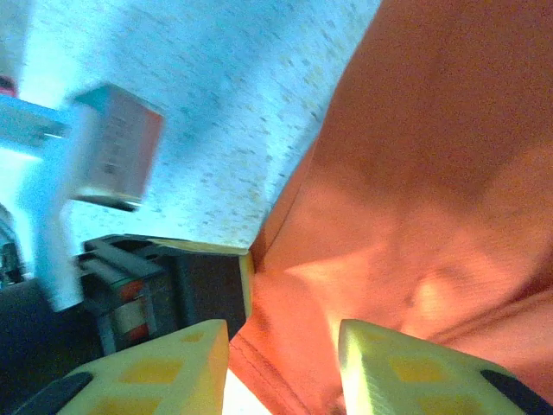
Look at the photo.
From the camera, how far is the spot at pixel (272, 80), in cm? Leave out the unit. 18.4
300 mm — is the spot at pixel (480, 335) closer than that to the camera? yes
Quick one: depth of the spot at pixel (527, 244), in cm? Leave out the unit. 13.2
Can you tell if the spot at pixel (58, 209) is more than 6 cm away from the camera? yes
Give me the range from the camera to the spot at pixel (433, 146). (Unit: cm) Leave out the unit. 14.5
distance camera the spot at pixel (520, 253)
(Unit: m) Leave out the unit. 0.133
